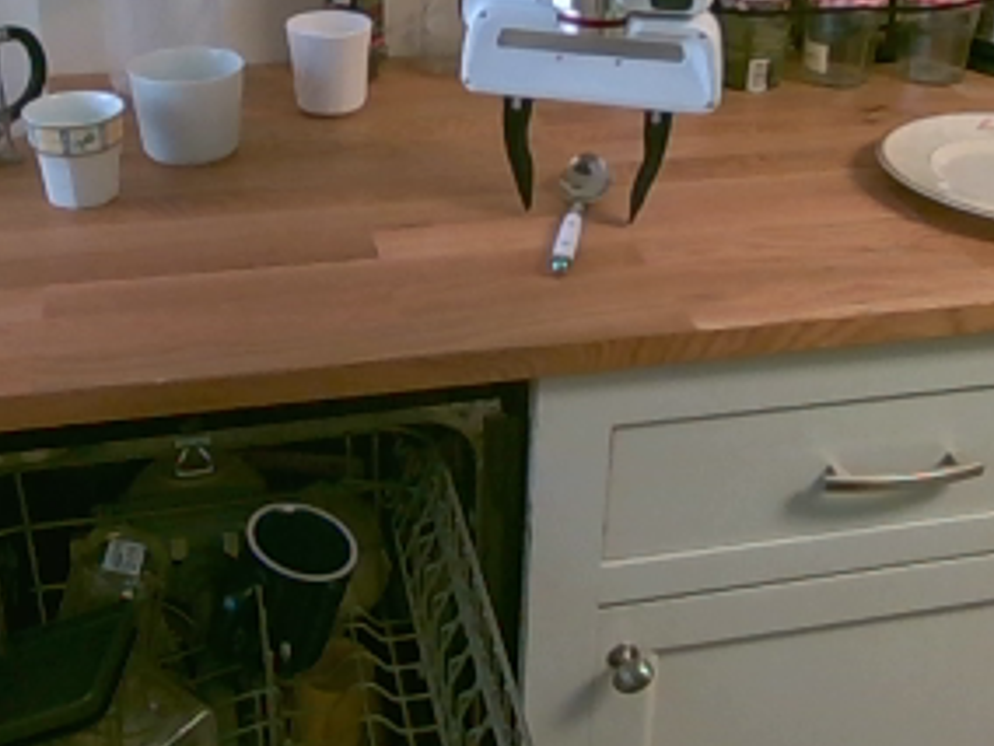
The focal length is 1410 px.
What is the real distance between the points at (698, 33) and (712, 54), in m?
0.019
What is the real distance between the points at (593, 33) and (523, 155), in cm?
11.7
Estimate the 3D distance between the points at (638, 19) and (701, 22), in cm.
4.5
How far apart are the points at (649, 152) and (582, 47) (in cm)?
9.8
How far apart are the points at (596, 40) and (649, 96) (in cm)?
5.8
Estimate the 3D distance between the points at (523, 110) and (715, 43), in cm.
15.9
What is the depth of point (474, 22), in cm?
107.6
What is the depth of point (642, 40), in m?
1.047
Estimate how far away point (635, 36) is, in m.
1.048
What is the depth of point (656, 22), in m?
1.026
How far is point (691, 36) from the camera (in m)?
1.028
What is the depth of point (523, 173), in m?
1.120
